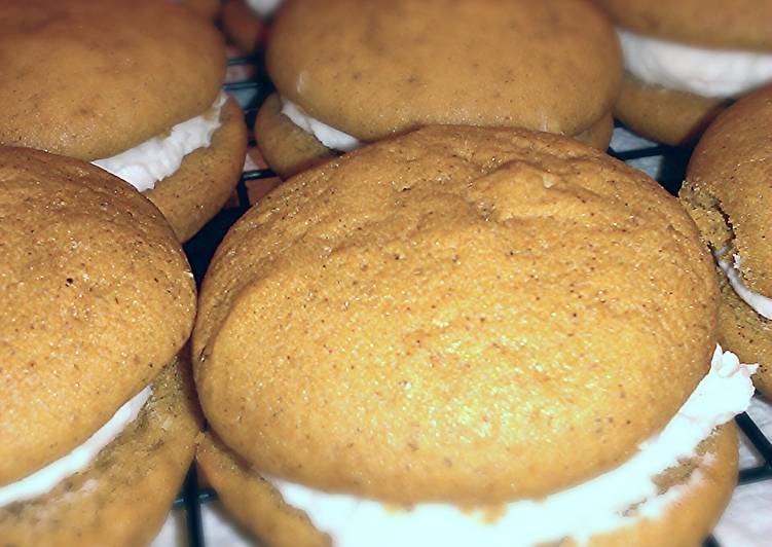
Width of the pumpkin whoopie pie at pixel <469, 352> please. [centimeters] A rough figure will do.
8 centimetres
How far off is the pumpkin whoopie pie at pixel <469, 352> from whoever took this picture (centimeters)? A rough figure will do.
19 centimetres
